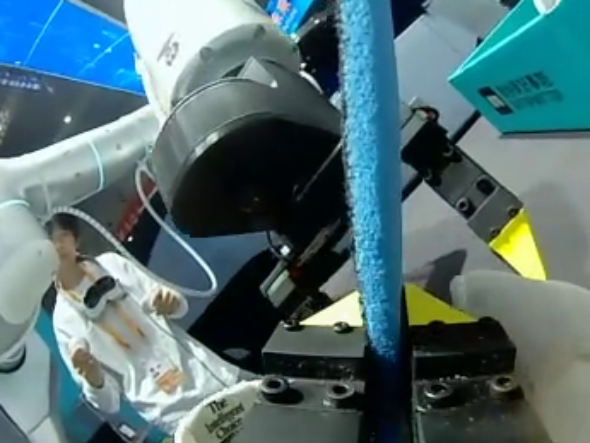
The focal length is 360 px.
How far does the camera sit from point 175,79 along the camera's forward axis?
7.71 inches

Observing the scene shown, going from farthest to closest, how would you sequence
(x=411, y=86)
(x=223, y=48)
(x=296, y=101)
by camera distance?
(x=411, y=86) → (x=223, y=48) → (x=296, y=101)

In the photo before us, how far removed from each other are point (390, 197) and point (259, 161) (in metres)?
0.083

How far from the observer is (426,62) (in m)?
2.230

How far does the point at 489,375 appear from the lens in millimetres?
70

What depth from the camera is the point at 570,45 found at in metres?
0.208

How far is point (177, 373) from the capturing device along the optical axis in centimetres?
112.4

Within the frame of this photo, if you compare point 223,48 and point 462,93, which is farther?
point 462,93

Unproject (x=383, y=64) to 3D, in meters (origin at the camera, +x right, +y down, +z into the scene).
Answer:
(0.016, -0.030, 0.062)

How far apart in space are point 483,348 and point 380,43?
0.232 feet

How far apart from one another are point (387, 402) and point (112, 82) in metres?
6.903

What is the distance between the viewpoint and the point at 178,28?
20.0 centimetres

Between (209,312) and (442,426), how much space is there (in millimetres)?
2908

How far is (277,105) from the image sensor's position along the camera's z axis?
0.139m

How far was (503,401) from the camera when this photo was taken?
61mm

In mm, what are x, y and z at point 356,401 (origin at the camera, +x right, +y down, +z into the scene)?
(11, 39, 71)

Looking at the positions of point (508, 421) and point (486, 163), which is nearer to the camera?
point (508, 421)

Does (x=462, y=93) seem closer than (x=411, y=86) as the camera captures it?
Yes

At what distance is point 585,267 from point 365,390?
0.723 feet

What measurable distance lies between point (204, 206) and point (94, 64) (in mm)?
6440

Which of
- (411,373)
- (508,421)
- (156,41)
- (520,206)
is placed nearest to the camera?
(508,421)

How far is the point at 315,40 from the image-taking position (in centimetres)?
239.7

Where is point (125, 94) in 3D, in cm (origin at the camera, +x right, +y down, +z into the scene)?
(-321.7, -207.8, 585.7)
